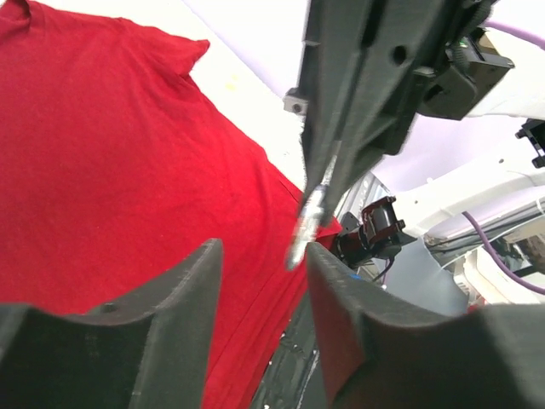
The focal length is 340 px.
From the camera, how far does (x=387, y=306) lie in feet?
0.252

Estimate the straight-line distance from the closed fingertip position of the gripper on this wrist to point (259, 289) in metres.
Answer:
0.354

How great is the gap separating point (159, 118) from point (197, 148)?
7.6 cm

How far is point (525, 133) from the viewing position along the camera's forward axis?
1.335 feet

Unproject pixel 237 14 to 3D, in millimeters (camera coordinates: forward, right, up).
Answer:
(753, -65, 440)

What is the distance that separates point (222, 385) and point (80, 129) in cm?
38.0

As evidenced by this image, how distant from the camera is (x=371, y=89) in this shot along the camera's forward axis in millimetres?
147

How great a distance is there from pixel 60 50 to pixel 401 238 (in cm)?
59.9

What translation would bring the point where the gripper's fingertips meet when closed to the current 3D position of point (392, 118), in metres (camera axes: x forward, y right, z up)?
(0.032, 0.070, 0.066)

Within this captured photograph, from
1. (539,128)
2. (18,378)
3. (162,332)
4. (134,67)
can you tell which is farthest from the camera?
(134,67)

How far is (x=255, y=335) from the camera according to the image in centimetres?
45.0

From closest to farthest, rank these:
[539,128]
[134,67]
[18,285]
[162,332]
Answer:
1. [162,332]
2. [18,285]
3. [539,128]
4. [134,67]

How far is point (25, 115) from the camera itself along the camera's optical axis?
1.369 feet

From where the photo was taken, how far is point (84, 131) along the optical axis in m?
0.453

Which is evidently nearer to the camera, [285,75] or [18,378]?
[18,378]

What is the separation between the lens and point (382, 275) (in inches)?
25.86

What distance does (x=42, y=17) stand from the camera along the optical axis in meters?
0.497

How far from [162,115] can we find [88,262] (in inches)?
10.80

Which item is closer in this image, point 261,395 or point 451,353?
point 451,353

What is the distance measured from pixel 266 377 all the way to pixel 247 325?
0.072m

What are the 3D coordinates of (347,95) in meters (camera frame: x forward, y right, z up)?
(0.150, 0.037, 0.051)

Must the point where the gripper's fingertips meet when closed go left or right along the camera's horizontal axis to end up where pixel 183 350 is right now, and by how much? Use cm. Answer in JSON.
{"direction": "left", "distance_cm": 2.0}

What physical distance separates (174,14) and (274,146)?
1.198 ft

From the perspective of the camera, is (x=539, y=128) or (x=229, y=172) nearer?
(x=539, y=128)

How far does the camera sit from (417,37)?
5.56 inches

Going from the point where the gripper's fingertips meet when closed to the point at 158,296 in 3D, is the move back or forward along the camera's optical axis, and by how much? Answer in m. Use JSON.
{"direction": "back", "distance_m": 0.066}

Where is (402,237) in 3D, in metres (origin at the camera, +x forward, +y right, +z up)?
(0.533, 0.219, -0.047)
